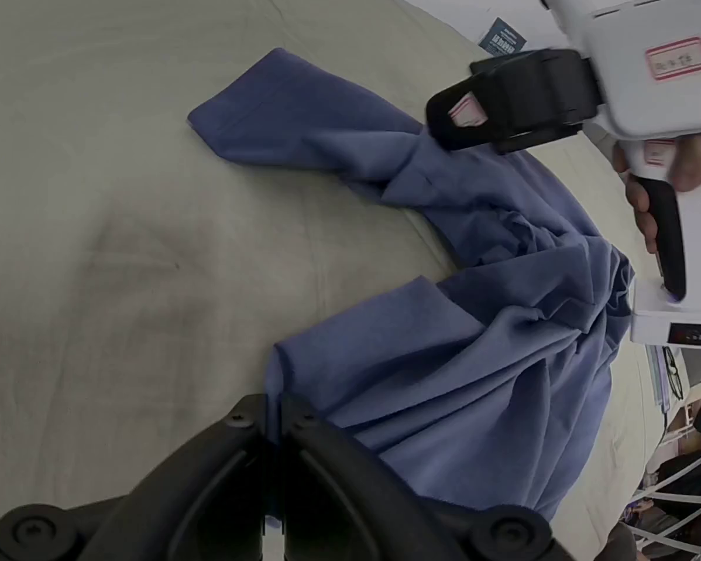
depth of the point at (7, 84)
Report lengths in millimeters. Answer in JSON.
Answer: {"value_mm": 86}
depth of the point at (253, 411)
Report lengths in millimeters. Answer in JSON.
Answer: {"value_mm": 93}
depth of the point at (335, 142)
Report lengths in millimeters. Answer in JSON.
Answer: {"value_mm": 160}
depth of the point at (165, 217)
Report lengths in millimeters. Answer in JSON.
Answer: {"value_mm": 114}
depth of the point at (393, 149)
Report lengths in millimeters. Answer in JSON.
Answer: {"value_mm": 177}
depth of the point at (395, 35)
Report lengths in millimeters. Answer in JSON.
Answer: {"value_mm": 382}
